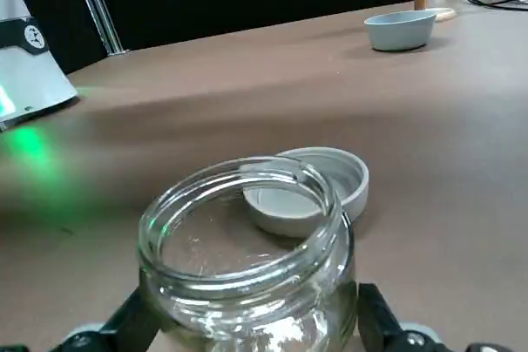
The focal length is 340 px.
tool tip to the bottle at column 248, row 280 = 4.7 cm
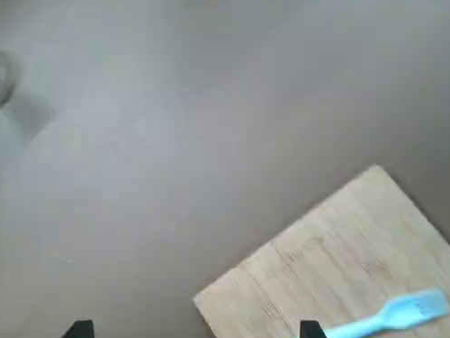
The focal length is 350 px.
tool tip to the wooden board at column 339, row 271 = 22.7 cm
